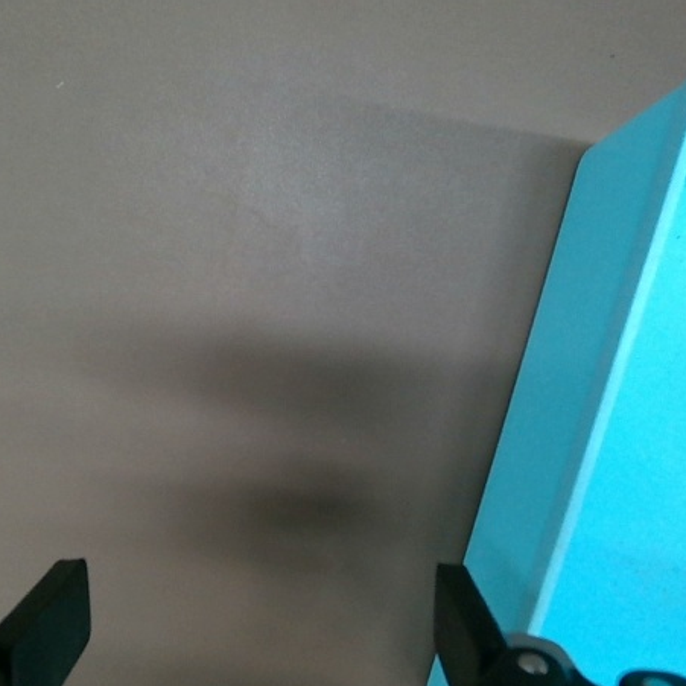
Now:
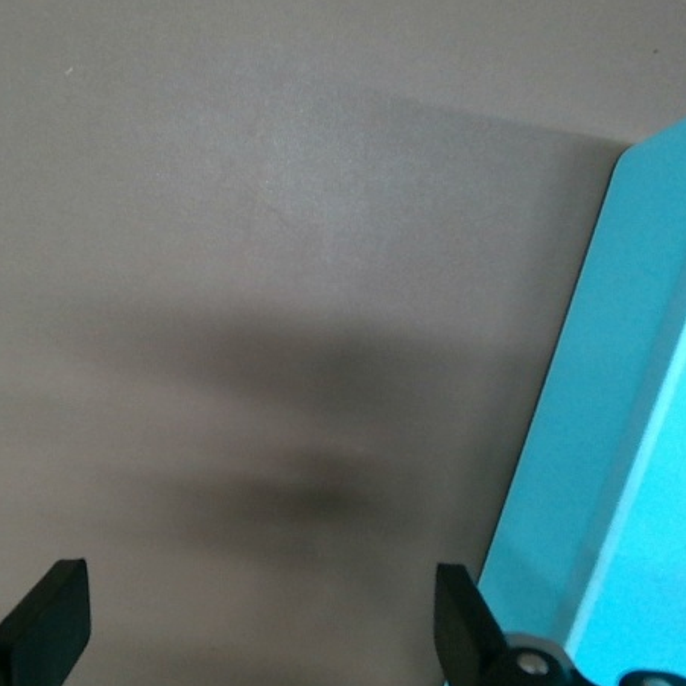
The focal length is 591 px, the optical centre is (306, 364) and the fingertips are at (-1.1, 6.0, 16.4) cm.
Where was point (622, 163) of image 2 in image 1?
[584, 162]
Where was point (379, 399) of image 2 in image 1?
[361, 399]
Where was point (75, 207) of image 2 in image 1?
[67, 213]
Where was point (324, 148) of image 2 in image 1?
[302, 153]
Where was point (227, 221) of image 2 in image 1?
[211, 223]
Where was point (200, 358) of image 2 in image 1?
[189, 360]
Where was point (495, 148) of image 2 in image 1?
[463, 149]
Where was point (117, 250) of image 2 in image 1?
[108, 253]
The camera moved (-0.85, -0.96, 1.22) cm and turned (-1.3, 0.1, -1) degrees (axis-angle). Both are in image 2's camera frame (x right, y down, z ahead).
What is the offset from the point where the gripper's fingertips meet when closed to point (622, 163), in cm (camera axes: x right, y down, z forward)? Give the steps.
Same point in image 1: (584, 162)
Lens distortion: small
With the camera's turn undone = (584, 162) rotated by (1.3, -0.1, 1) degrees = (589, 152)
Shift in x = 589 - 622 = -33 px
Pixels from centre = 589 - 306 = 283 px
Depth = (focal length * move right - pixels from centre * move ahead) / shift = (591 * (-0.85) - 283 * 1.22) / (-33) = (-502.35 - 345.26) / (-33) = -847.61 / (-33) = 25.7 cm
Right of the camera ≈ 13.9 cm
Down from the camera ≈ -8.8 cm
From the fingertips = (right, down, depth) - fingertips = (13.9, -8.8, 25.7) - (-1.1, 6.0, 16.4) = (15.0, -14.8, 9.3) cm
Between the fingers? no
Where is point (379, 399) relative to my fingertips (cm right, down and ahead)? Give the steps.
Same point in image 1: (361, 399)
Lens distortion: small
With the camera's turn undone = (361, 399) rotated by (1.3, -0.1, 1) degrees = (359, 386)
Shift in x = 359 - 379 = -20 px
Pixels from centre = 359 - 306 = 53 px
Depth = (focal length * move right - pixels from centre * move ahead) / shift = (591 * (-0.85) - 53 * 1.22) / (-20) = (-502.35 - 64.66) / (-20) = -567.01 / (-20) = 28.4 cm
Right of the camera = (x - centre x) * depth / focal length = (379 - 306) * 28.4 / 591 = 3.5 cm
Down from the camera = (y - centre y) * depth / focal length = (399 - 364) * 28.4 / 591 = 1.7 cm
From the fingertips = (right, down, depth) - fingertips = (3.5, 1.7, 28.4) - (-1.1, 6.0, 16.4) = (4.6, -4.3, 12.0) cm
Between the fingers? no
